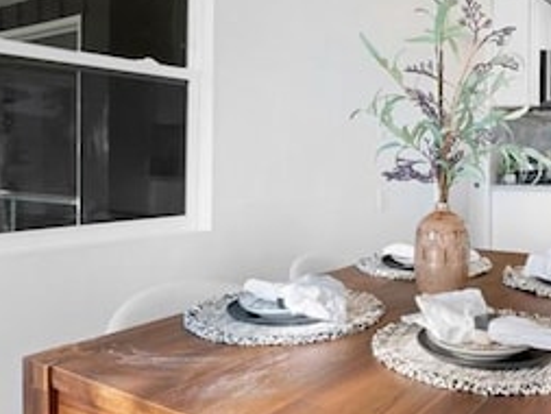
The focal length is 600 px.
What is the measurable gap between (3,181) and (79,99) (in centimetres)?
35

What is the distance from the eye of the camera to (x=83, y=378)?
1.15 metres

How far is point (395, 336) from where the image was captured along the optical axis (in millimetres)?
1224

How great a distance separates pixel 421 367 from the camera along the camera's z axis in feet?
3.42

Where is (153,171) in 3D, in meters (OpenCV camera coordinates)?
(-0.41, -0.14, 2.33)

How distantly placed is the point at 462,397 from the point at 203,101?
5.45 feet

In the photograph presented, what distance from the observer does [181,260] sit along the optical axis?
2.29 metres

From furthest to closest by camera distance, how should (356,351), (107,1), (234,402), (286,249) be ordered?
(286,249), (107,1), (356,351), (234,402)

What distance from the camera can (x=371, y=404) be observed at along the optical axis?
3.13 feet

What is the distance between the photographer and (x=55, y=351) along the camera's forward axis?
1.29 meters

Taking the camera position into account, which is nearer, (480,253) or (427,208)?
(480,253)

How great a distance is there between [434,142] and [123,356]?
2.59 ft

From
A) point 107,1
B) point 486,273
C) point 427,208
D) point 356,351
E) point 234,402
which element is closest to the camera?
point 234,402

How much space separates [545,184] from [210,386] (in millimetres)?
3950

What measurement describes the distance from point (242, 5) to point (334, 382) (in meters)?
1.75

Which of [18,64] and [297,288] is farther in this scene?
[18,64]

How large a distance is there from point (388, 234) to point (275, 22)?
1.36 m

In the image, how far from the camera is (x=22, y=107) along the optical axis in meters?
1.99

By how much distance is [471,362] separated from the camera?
1.03 metres

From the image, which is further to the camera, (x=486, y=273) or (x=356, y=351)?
(x=486, y=273)

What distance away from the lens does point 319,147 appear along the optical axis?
9.18 feet

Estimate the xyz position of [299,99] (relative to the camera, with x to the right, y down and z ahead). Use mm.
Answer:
(120, -485, 2670)

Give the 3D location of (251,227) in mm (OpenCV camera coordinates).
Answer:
(-72, 74, 2512)
